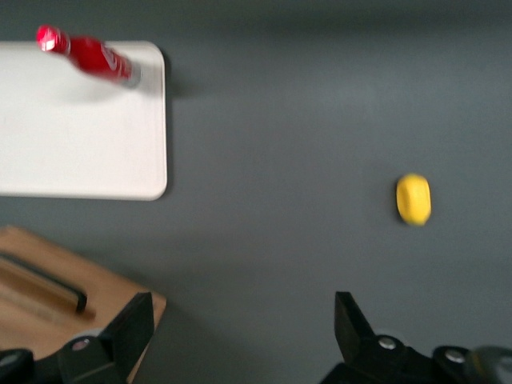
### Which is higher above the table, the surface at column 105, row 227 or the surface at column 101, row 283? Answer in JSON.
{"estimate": "surface at column 101, row 283"}

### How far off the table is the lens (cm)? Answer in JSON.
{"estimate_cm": 55.5}

